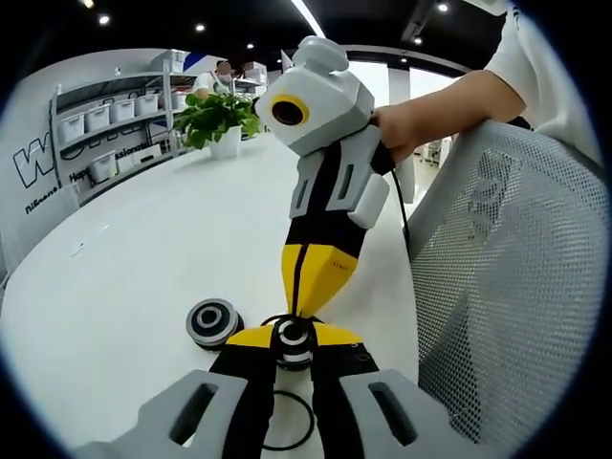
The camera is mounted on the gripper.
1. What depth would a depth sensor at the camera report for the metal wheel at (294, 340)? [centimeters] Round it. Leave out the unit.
12
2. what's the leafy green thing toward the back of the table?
It's a plant in a white pot.
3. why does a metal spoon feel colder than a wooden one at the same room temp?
Metal conducts heat away from your hand faster than wood does.
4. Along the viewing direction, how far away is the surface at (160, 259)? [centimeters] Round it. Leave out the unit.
21
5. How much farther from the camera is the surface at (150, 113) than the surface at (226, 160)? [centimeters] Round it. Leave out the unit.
73
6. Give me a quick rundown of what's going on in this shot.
Two yellow-tipped grippers meet at a small round part on a white table, with a similar round part lying nearby. A person's arm reaches in from the right next to a grey mesh chair. Shelving, greenery and another person are in the background.
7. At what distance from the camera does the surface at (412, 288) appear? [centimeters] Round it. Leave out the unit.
17
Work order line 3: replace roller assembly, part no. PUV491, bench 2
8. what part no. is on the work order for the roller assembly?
Part no. PUV491
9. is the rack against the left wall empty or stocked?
It's stocked, with white bins on its shelves.
